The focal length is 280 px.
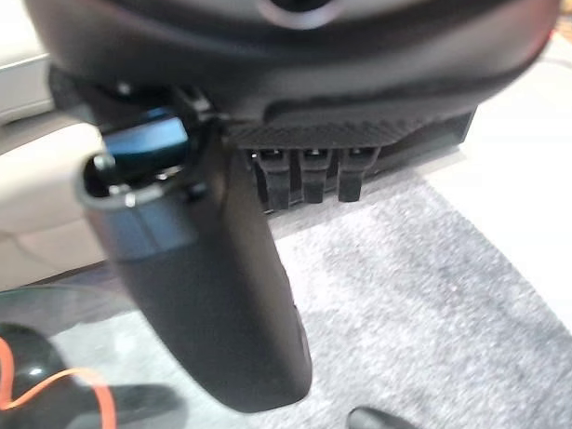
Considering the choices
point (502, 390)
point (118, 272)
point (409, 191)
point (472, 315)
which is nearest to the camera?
point (118, 272)

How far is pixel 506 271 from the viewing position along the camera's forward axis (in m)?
0.517

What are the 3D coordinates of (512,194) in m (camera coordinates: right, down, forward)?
(0.493, -0.042, 0.611)

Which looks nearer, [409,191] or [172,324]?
[172,324]

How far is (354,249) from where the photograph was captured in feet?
1.989

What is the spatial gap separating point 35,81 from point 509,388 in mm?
863

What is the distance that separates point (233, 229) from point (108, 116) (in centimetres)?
3.5

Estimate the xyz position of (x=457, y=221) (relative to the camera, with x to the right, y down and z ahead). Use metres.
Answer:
(0.365, 0.016, 0.598)

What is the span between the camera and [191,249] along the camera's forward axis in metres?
0.062

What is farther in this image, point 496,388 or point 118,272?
point 496,388

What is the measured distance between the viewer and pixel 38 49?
405mm

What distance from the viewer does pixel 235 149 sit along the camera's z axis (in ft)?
0.236

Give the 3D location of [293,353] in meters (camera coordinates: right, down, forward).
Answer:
(0.002, 0.048, 0.096)

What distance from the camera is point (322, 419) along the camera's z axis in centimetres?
43.8

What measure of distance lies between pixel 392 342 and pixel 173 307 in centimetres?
51.0

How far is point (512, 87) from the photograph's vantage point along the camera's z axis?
815 mm

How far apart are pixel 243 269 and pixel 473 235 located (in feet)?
2.093

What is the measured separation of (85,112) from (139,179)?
1.9 centimetres

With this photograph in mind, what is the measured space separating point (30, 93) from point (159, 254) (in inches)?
22.55

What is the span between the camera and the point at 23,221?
0.518m

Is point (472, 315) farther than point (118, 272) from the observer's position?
Yes

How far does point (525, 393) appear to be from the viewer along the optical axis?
407 millimetres

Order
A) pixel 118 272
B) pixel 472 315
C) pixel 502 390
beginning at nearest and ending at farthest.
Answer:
1. pixel 118 272
2. pixel 502 390
3. pixel 472 315
